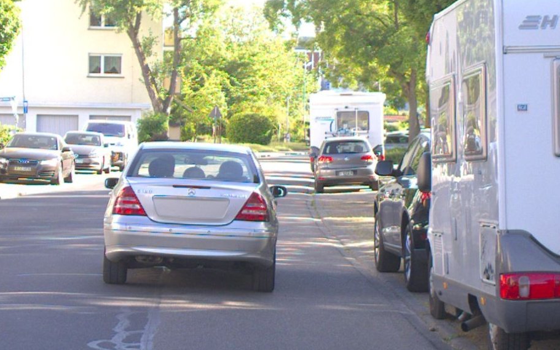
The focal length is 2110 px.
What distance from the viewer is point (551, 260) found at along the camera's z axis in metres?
13.4

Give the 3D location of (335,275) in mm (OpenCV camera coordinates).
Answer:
(604, 1093, 23046)

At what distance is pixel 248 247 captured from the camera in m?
19.3

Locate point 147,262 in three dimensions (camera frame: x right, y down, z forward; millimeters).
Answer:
(-1256, 834, 20053)

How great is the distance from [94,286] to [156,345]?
5.02 m

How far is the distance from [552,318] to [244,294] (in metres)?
6.78

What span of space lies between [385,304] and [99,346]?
5.40 metres

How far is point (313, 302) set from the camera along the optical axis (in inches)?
767

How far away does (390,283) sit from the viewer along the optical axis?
73.2 ft

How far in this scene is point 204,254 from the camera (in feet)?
63.1

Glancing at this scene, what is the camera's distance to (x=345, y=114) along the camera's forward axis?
63856mm

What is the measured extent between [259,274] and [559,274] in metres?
6.87

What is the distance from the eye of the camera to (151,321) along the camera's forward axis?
16.9 metres

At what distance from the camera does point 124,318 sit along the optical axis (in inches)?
668

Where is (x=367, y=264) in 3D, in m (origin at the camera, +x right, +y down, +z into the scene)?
(1.05, 1.06, 25.34)

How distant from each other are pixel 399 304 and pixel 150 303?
2623 millimetres

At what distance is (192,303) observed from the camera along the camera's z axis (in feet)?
60.9
